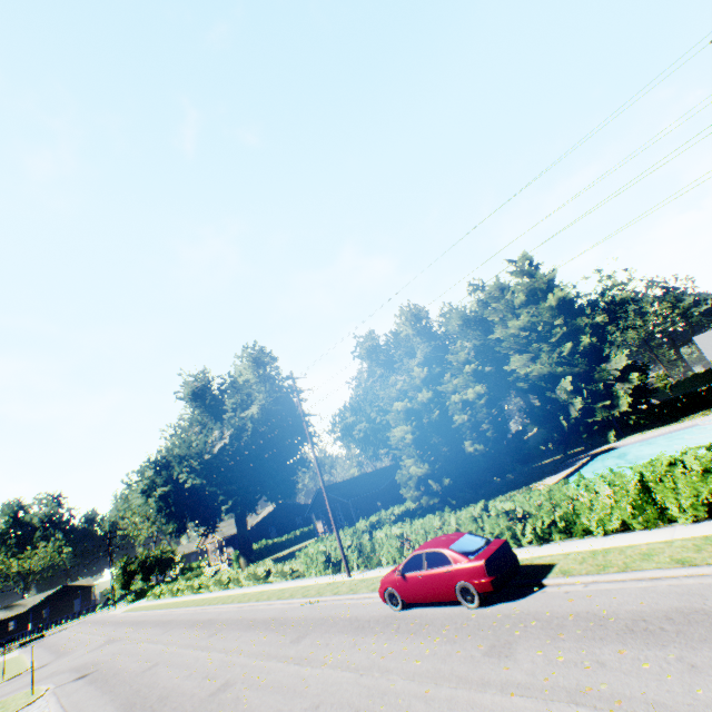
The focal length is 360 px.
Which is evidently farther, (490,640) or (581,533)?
(581,533)

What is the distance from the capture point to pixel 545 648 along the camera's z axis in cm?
689

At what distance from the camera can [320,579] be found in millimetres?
20812

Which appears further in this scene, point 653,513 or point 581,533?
point 581,533

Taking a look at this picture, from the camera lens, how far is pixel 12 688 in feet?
72.4

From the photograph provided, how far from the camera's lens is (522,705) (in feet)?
18.5

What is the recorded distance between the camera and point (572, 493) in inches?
492

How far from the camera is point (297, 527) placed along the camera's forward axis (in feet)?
192

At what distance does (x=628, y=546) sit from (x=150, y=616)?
127ft

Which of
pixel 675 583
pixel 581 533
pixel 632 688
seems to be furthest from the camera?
pixel 581 533

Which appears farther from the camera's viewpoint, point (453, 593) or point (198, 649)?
point (198, 649)

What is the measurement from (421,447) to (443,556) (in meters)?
20.6

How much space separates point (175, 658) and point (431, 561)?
1324 cm

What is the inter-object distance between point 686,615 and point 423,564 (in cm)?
634

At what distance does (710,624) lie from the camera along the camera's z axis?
19.5 ft

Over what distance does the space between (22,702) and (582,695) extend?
25444mm

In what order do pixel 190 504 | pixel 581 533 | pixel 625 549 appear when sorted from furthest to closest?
pixel 190 504 → pixel 581 533 → pixel 625 549

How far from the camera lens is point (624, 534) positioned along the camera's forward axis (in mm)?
10875

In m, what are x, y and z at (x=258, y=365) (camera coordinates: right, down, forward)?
(-10.37, 1.01, 37.94)

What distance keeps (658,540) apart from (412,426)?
71.3ft

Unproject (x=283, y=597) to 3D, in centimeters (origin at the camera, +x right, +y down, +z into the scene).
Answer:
(-397, 1317, 1938)

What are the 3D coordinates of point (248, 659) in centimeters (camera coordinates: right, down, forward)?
(-367, 1036, 1216)

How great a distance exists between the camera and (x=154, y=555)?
204 feet
